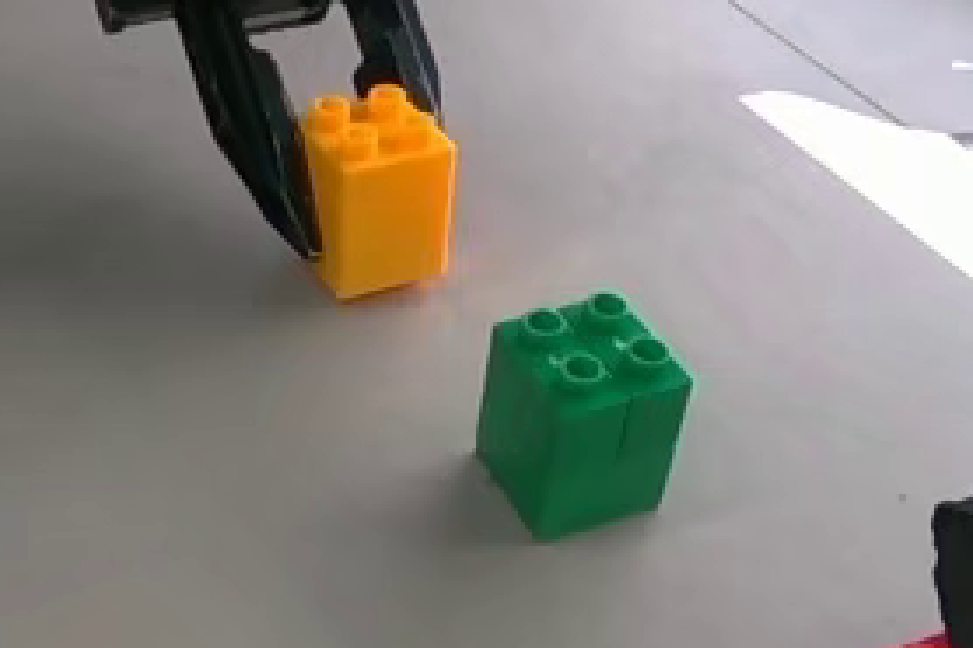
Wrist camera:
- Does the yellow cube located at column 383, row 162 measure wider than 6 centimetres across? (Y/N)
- N
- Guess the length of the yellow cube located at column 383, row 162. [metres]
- About 0.050 metres.
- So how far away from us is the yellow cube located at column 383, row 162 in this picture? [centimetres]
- It's about 33.3 centimetres away.
